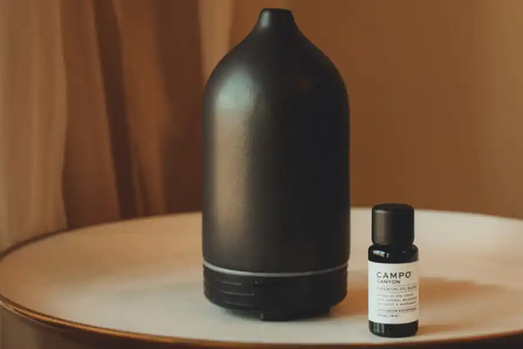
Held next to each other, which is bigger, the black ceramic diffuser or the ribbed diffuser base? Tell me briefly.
The black ceramic diffuser, by longest dimension.
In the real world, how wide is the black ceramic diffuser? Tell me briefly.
Best guess: 8.2 cm.
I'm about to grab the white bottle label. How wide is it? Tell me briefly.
Close to 2.7 cm.
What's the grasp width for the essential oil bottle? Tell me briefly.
Probably around 2.7 cm.
